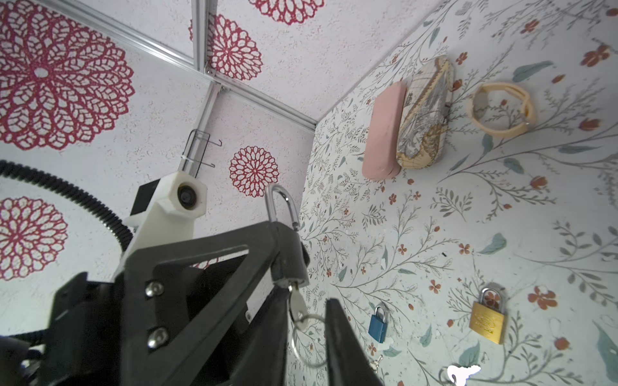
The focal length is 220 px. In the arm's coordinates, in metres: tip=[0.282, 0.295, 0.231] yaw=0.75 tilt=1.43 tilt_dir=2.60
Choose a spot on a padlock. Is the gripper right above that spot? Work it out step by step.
Padlock: pixel (289, 264)
Spot straight below the gripper: (551, 354)
Gap right in the picture ≈ -0.002 m
Gap up in the picture ≈ 0.020 m
Picture right, in the arm's axes = (cos(yaw), sin(yaw)) = (cos(0.75), sin(0.75)) = (0.732, 0.682)
Picture up, in the arm's axes = (-sin(yaw), cos(yaw)) = (-0.682, 0.732)
Move = gap right × picture right + gap up × picture up = -0.002 × (0.732, 0.682) + 0.020 × (-0.682, 0.732) = (-0.015, 0.013) m
New position = tip + move = (0.282, 0.295) + (-0.015, 0.013) = (0.267, 0.308) m
Length of the move = √((-0.015)² + 0.013²) = 0.01985 m
Lined up (within 0.02 m)? 0.01985 < 0.02, so yes
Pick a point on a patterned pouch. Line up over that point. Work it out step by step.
Patterned pouch: pixel (425, 113)
Spot straight below the gripper: (551, 354)
Gap right in the picture ≈ 0.043 m (measured in the arm's xy plane; from this camera angle, the point appears left of the landing spot)
Gap up in the picture ≈ 0.247 m
Picture right, in the arm's axes = (cos(yaw), sin(yaw)) = (cos(0.75), sin(0.75)) = (0.732, 0.682)
Picture up, in the arm's axes = (-sin(yaw), cos(yaw)) = (-0.682, 0.732)
Move = gap right × picture right + gap up × picture up = 0.043 × (0.732, 0.682) + 0.247 × (-0.682, 0.732) = (-0.137, 0.210) m
New position = tip + move = (0.282, 0.295) + (-0.137, 0.210) = (0.145, 0.505) m
Length of the move = √((-0.137)² + 0.210²) = 0.251 m
Lined up before moving (within 0.02 m)? 0.251 ≥ 0.02, so no
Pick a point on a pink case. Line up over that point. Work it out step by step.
Pink case: pixel (384, 131)
Spot straight below the gripper: (551, 354)
Gap right in the picture ≈ -0.020 m
Gap up in the picture ≈ 0.297 m
Picture right, in the arm's axes = (cos(yaw), sin(yaw)) = (cos(0.75), sin(0.75)) = (0.732, 0.682)
Picture up, in the arm's axes = (-sin(yaw), cos(yaw)) = (-0.682, 0.732)
Move = gap right × picture right + gap up × picture up = -0.020 × (0.732, 0.682) + 0.297 × (-0.682, 0.732) = (-0.217, 0.204) m
New position = tip + move = (0.282, 0.295) + (-0.217, 0.204) = (0.065, 0.499) m
Length of the move = √((-0.217)² + 0.204²) = 0.298 m
Lined up before moving (within 0.02 m)? 0.298 ≥ 0.02, so no
